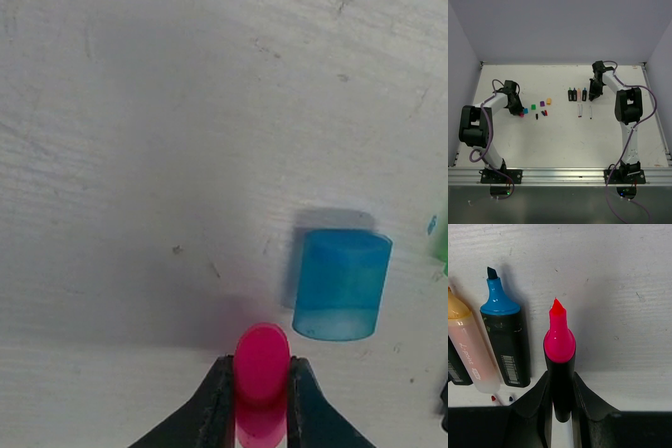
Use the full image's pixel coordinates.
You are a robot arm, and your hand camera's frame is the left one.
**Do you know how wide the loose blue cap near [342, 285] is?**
2.6 centimeters.

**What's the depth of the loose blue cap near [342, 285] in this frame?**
14.1 centimeters.

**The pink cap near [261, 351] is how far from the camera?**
13.4 centimeters.

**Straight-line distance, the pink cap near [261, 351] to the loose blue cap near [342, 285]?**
3.0 centimeters.

